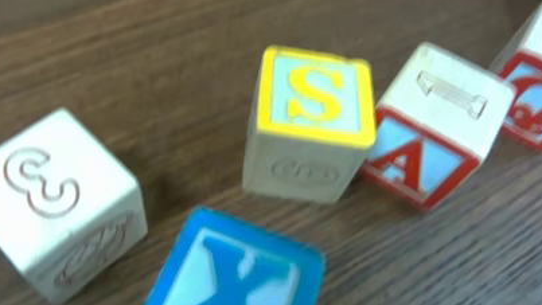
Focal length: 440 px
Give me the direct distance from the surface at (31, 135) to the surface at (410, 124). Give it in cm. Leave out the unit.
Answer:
9.4
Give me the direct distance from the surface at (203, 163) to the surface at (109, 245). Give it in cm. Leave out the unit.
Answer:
4.3
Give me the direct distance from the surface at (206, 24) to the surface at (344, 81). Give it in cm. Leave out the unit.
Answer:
7.9
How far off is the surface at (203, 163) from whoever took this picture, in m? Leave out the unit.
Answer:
0.137
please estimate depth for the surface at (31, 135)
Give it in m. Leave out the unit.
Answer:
0.097
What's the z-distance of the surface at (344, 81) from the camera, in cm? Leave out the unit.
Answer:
11.8
